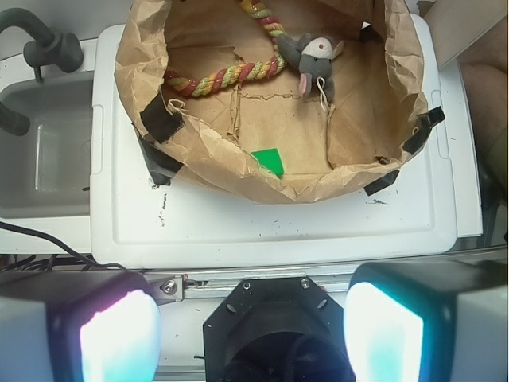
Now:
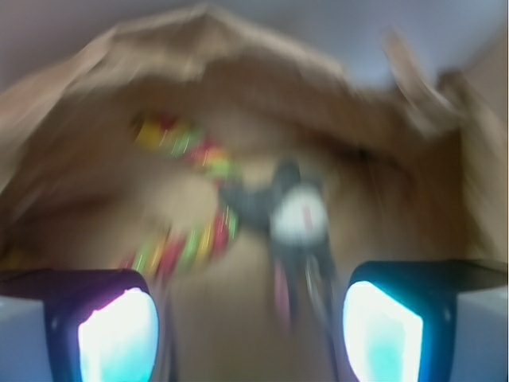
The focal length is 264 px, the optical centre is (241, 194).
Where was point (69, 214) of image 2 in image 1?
[191, 53]
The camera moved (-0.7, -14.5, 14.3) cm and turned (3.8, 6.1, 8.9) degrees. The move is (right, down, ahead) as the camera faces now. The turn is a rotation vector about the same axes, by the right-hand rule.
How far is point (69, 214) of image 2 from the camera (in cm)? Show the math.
Same point in image 1: (191, 53)
Lens distortion: too large to triangulate
Depth by eye ≈ 16.0 cm
